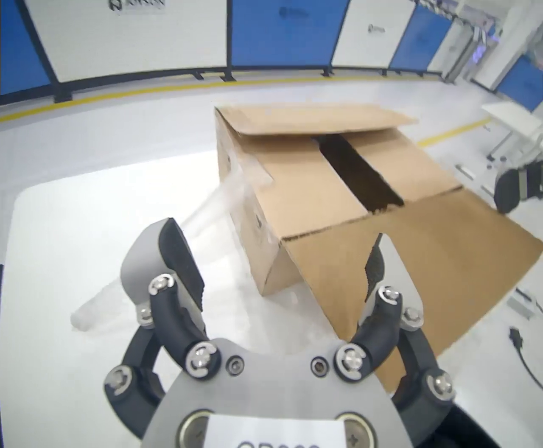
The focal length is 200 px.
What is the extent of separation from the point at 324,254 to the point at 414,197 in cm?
16.2

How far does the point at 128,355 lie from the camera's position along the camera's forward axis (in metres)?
0.072

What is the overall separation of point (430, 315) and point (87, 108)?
7.399 ft

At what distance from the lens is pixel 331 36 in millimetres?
2301

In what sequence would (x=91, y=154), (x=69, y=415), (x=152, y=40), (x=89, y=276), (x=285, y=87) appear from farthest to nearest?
(x=285, y=87) > (x=152, y=40) > (x=91, y=154) > (x=89, y=276) > (x=69, y=415)

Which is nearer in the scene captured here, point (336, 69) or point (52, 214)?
point (52, 214)

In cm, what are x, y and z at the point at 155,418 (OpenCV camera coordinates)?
(-3.1, 4.9, 4.7)

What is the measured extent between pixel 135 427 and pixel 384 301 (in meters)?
0.091

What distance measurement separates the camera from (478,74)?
382.9cm

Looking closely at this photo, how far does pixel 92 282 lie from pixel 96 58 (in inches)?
84.51

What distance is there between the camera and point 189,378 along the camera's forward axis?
0.178 ft

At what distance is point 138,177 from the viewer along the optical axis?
396 mm

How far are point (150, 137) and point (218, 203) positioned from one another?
5.046 feet

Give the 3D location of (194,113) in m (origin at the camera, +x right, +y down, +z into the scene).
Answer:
(-0.682, -0.911, 1.637)

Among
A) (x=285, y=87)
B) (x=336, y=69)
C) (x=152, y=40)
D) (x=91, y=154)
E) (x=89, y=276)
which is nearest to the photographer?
(x=89, y=276)

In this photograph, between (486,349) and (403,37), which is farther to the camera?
(403,37)

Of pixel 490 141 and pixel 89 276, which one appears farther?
pixel 490 141

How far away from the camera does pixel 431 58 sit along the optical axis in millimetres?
3307

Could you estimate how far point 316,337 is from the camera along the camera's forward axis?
28.3 cm

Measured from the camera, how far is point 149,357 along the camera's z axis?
77 millimetres

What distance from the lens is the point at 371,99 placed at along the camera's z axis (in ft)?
8.119

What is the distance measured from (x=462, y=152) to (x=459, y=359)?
106.72 inches

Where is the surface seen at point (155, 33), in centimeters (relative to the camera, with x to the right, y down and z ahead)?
(-98.9, -154.7, 152.7)
